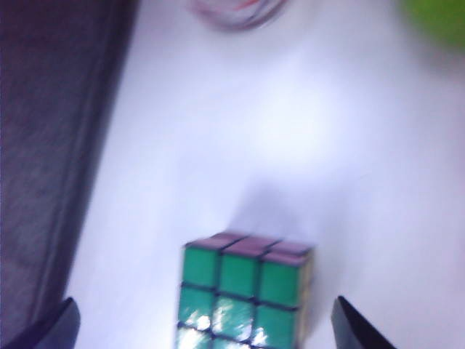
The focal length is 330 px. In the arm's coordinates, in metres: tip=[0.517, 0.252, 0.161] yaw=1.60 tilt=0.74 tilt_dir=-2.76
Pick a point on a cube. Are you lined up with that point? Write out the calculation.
Cube: pixel (246, 294)
Where the gripper would land if lowered vertically: (257, 271)
Gap right in the image ≈ -0.005 m
Gap up in the image ≈ -0.011 m
Image right, in the arm's axes = (cos(yaw), sin(yaw)) = (cos(1.60), sin(1.60)) = (-0.029, 1.000)
Image up, in the arm's axes = (-sin(yaw), cos(yaw)) = (-1.000, -0.029)
Move = gap right * image right + gap up * image up = -0.005 * (-0.029, 1.000) + (-0.011) * (-1.000, -0.029) = (0.011, -0.005) m
New position = tip + move = (0.517, 0.252) + (0.011, -0.005) = (0.528, 0.247) m
Distance to move = sqrt(0.011^2 + (-0.005)^2) = 0.012 m
Lined up (within 0.02 m)? 0.012 < 0.02, so yes
